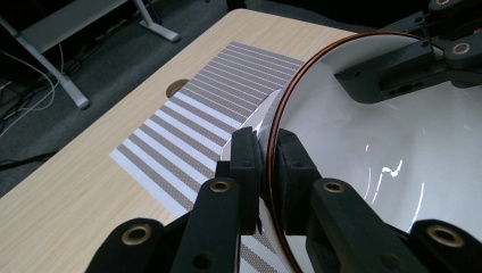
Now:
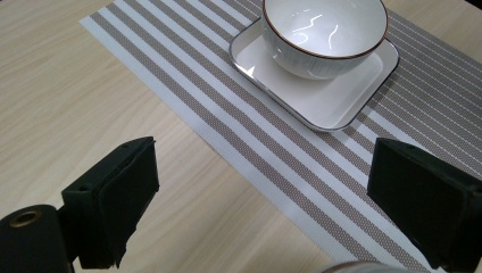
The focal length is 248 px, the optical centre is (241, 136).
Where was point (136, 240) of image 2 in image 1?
out of view
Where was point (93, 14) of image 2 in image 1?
[119, 145]
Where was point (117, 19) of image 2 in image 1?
[136, 146]
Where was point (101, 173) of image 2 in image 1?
on the gripper
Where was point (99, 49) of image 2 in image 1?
[123, 175]
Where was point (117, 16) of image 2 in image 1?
[136, 143]
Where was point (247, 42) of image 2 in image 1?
hidden
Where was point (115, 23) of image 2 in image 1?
[134, 150]
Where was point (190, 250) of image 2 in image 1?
out of view
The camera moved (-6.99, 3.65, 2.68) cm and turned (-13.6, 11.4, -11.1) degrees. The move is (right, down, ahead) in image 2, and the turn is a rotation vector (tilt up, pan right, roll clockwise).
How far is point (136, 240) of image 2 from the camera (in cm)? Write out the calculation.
Same point in image 1: out of view, so can't triangulate
Depth: about 20.6 cm
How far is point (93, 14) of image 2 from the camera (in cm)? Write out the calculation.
Same point in image 1: (119, 145)
Lens distortion: small
Without the rotation = (119, 145) rotated by (13.6, -11.4, 11.1) degrees = (51, 49)
Parallax in x = 51 - 93 = -42 px
Pixels from centre = 51 - 241 = -190 px
Depth = (focal length * move right - pixels from centre * move ahead) / parallax = (248 * (-6.99) - (-190) * 2.68) / (-42) = (-1733.52 - (-509.2)) / (-42) = -1224.32 / (-42) = 29.2 cm
